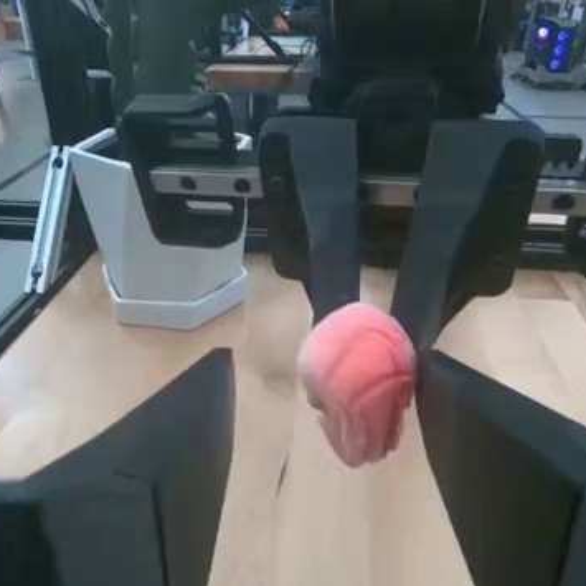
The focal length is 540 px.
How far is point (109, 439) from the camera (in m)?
0.07
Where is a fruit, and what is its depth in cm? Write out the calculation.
Pixel: (359, 380)
Opposite edges: (330, 313), (396, 446)
Size in pixels = √((396 - 330)² + (446 - 313)²) = 148 px
Physical size ≈ 3.0 cm
Distance from the camera = focal length · physical size / size in pixels = 540 · 3.0 / 148 = 10.9 cm
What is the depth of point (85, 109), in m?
0.51
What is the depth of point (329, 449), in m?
0.33
